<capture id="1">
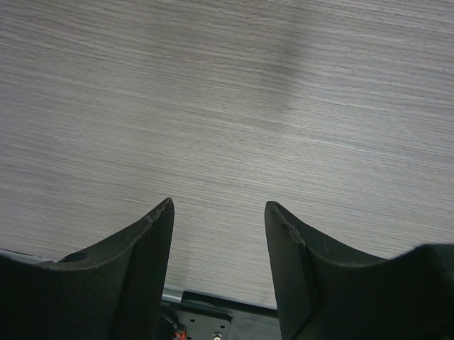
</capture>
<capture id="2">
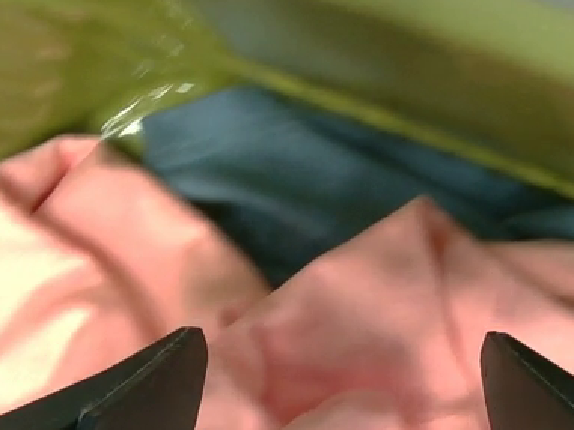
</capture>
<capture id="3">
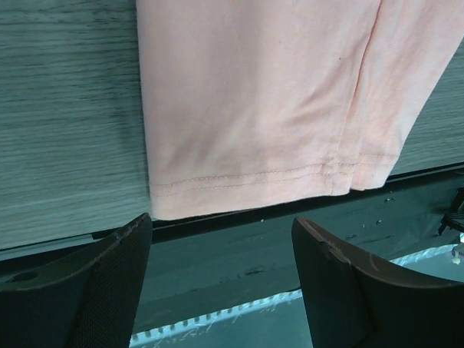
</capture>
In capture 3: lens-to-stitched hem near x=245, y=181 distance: 0.179 meters
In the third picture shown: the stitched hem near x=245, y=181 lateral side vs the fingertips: right
